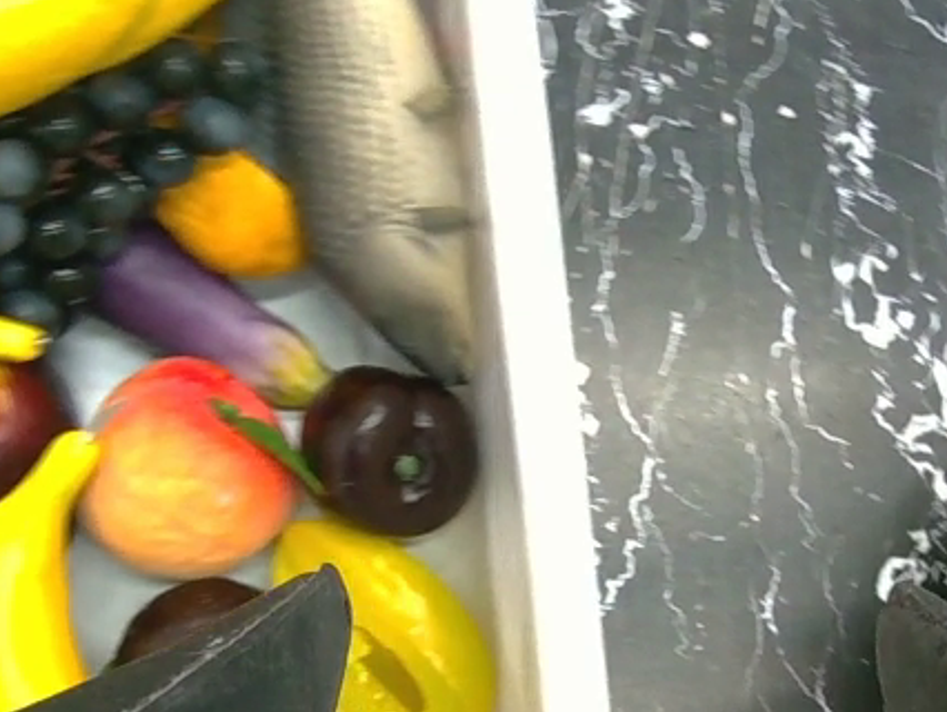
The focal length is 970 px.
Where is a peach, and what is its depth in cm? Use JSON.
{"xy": [190, 499], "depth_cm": 30.2}
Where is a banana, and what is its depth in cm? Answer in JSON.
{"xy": [5, 657], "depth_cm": 28.1}
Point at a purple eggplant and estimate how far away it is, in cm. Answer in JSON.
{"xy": [170, 301], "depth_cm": 33.4}
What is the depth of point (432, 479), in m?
0.33
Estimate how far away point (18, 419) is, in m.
0.30
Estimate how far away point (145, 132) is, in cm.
29.9
